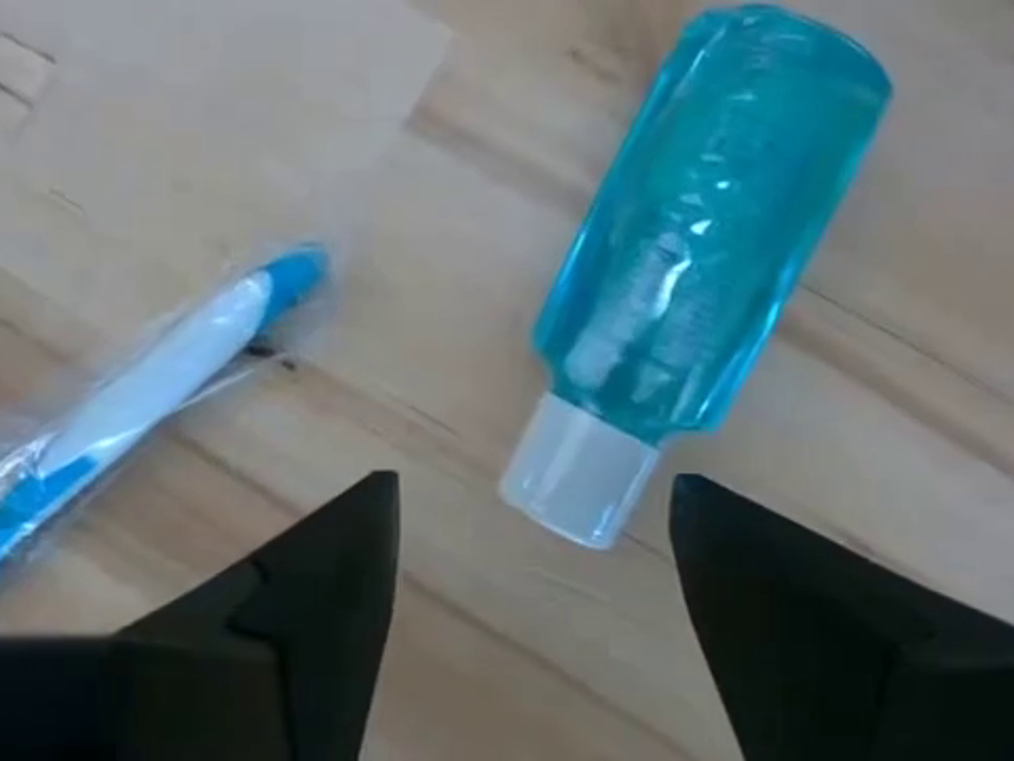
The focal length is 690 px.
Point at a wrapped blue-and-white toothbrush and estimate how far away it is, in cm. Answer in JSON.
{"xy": [115, 432], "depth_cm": 13.5}
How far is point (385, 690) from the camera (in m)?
0.139
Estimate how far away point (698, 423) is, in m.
0.115
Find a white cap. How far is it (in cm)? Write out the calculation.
Position in the image: (581, 470)
Edge pixels: (518, 445), (637, 504)
Span in the image = sqrt((637 - 518)^2 + (504 - 445)^2) = 133 px
Real span: about 2.2 cm
Distance from the camera = focal length * real span / span in the image = 690 * 2.2 / 133 = 11.4 cm
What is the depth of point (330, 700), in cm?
7.2
